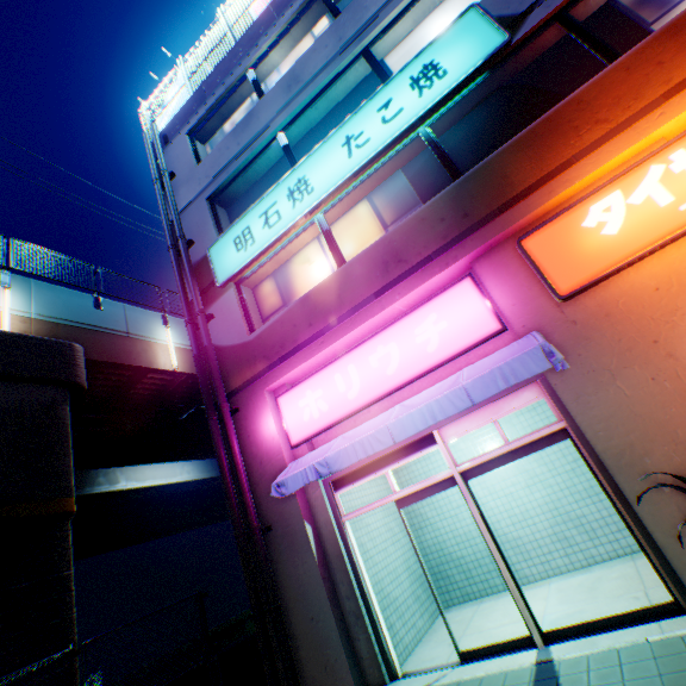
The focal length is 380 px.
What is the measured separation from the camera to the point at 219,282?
9481mm

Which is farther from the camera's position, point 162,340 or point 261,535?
point 162,340

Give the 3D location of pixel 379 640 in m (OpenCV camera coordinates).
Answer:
(0.60, 4.91, 6.42)

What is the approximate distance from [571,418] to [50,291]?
13.9m

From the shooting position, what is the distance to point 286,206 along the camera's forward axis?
28.7 ft

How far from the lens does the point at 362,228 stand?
8.41 m

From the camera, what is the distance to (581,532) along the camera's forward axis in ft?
25.3

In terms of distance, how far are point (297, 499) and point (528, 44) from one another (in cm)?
930

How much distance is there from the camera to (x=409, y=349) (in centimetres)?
675

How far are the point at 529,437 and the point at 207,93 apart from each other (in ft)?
42.5

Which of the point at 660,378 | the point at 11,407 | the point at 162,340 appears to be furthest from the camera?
the point at 162,340

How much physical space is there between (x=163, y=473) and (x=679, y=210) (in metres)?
23.6

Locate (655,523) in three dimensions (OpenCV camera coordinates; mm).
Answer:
(3899, 2247, 4875)

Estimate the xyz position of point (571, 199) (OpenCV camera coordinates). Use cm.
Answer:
(359, -227, 602)

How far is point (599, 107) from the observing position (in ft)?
19.0

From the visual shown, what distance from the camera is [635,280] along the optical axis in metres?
5.41

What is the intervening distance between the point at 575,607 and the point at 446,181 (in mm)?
7649

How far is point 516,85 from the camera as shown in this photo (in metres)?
7.22

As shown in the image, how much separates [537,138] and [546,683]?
24.5 feet

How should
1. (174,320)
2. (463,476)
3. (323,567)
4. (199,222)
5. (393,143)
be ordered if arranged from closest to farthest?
(463,476) < (323,567) < (393,143) < (199,222) < (174,320)

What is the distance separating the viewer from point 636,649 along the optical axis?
14.5 feet

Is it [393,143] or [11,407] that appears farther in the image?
[11,407]
